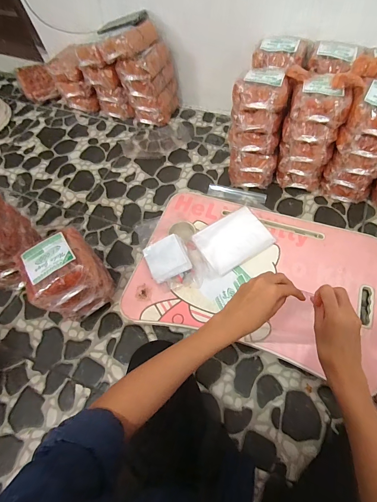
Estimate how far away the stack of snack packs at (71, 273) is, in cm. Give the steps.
Edges: (43, 239), (86, 316)
Real size ≈ 20.4 cm
Size in pixels = √((86 − 43)² + (316 − 239)²) = 88 px
Focal length ≈ 280 px
Distance = focal length × real size / size in pixels = 280 × 20.4 / 88 = 64.9 cm
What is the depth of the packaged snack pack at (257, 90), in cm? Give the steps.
Edges: (232, 90), (289, 90)
Real size ≈ 14.1 cm
Size in pixels = 289 − 232 = 57 px
Distance = focal length × real size / size in pixels = 280 × 14.1 / 57 = 69.3 cm
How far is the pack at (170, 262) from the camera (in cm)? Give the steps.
Edges: (148, 267), (186, 249)
Real size ≈ 10.7 cm
Size in pixels = √((186 − 148)² + (267 − 249)²) = 42 px
Distance = focal length × real size / size in pixels = 280 × 10.7 / 42 = 71.3 cm
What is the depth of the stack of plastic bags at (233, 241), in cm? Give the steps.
Edges: (203, 258), (261, 223)
Real size ≈ 17.6 cm
Size in pixels = √((261 − 203)² + (258 − 223)²) = 68 px
Distance = focal length × real size / size in pixels = 280 × 17.6 / 68 = 72.5 cm
